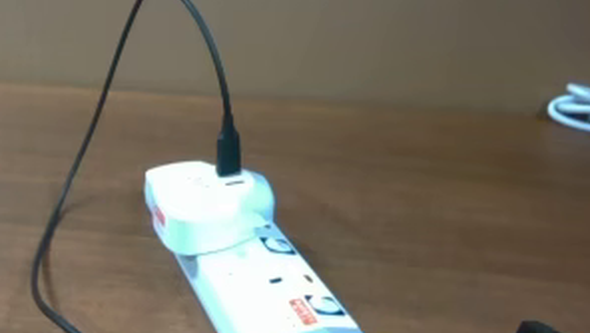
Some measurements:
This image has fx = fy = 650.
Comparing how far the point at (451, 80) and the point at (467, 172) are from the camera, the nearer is the point at (467, 172).
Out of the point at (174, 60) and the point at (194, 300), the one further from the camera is the point at (174, 60).
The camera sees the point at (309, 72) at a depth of 63.5 cm.
